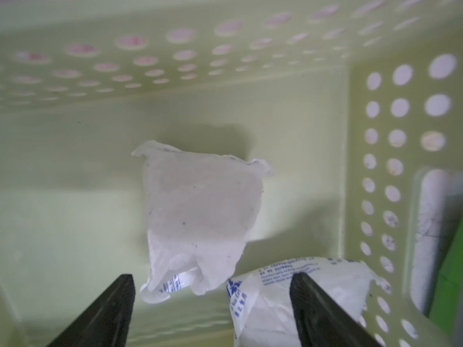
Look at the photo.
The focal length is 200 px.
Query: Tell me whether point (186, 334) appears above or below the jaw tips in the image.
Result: Point (186, 334) appears below the jaw tips in the image.
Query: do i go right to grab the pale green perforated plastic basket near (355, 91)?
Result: Yes.
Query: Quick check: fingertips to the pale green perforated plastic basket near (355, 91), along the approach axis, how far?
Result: Along the gripper's pointing direction, the pale green perforated plastic basket near (355, 91) lies ahead of the fingertips by 7.6 centimeters.
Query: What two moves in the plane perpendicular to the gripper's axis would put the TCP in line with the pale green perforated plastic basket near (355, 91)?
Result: Aligning the claw with the pale green perforated plastic basket near (355, 91) in the gripper's own frame takes 9.3 centimeters to the right and 7.4 centimeters up.
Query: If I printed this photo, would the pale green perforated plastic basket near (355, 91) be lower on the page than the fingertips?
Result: No.
